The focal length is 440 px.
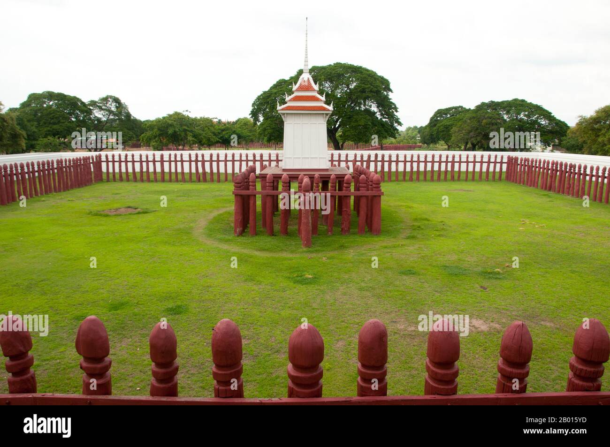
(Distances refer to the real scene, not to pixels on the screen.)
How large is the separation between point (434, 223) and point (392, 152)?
17.8 meters

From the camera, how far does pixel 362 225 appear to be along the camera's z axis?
9.45 m

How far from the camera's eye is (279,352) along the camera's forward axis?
169 inches

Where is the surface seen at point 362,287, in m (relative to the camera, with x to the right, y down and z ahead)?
(0.82, 0.91, 6.14)

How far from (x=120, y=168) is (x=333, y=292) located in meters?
17.2

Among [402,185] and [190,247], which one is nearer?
[190,247]

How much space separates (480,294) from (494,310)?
55cm

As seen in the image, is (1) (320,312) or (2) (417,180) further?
(2) (417,180)

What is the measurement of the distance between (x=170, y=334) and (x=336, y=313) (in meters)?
3.11

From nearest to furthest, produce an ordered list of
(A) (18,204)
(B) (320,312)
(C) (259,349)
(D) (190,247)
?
(C) (259,349), (B) (320,312), (D) (190,247), (A) (18,204)

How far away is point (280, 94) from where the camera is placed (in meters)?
32.4

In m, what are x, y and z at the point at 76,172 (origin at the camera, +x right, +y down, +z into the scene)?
(-9.41, -2.09, 17.97)

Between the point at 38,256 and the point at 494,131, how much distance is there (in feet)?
104

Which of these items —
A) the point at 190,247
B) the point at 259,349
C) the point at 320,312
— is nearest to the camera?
the point at 259,349

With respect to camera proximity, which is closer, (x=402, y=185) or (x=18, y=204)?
(x=18, y=204)

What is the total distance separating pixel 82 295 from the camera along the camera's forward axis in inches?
228

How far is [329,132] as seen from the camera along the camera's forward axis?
3503 centimetres

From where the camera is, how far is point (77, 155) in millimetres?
20500

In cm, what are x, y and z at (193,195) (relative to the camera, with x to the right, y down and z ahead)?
(-395, -98, 1538)

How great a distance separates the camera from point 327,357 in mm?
4207

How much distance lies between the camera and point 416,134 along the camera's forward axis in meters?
76.1

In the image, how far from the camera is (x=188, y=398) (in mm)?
2416

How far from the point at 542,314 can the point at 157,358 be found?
4.65m
